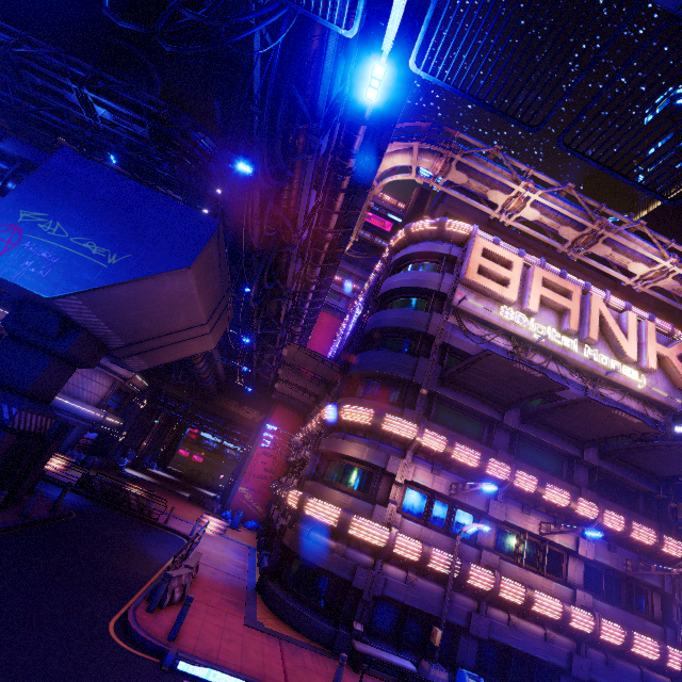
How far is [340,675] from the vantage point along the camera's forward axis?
32.6 ft

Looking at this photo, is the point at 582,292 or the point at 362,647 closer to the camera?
the point at 362,647

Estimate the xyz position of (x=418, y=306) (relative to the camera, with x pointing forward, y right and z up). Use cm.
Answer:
(2097, 475, 213)

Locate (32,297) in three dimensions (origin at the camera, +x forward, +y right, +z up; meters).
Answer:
(13.43, -12.15, 1.70)

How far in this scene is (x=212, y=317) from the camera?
65.0 ft

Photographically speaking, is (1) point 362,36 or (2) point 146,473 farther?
(2) point 146,473

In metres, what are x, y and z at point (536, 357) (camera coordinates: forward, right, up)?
(20.11, 11.53, -0.97)

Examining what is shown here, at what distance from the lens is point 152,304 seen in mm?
15406

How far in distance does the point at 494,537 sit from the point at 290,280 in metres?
16.4

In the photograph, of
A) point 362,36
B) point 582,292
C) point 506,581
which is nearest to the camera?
point 362,36

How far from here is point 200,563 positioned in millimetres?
17031

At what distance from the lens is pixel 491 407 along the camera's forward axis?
1853 cm

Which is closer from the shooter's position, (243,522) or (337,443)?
(337,443)

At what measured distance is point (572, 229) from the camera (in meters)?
20.5

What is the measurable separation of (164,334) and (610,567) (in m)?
25.8

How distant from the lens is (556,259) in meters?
27.0

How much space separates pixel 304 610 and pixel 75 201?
19074 mm

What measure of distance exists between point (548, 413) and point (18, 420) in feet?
76.8

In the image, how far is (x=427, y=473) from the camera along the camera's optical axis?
16.4 meters

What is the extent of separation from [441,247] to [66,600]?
2311cm

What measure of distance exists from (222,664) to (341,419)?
10.2 metres

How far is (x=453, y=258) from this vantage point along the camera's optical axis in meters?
21.7

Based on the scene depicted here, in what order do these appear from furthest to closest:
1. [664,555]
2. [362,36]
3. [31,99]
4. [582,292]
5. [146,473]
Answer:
[31,99]
[146,473]
[582,292]
[664,555]
[362,36]
